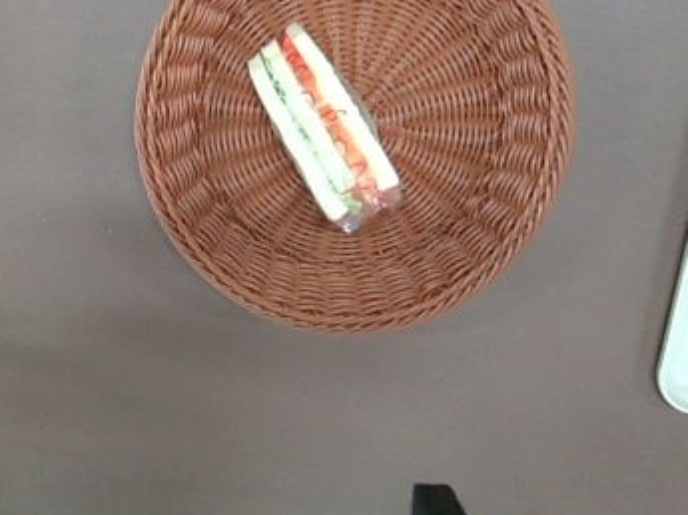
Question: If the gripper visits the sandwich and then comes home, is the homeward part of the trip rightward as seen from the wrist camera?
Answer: No.

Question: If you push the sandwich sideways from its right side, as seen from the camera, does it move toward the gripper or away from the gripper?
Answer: Toward the gripper.

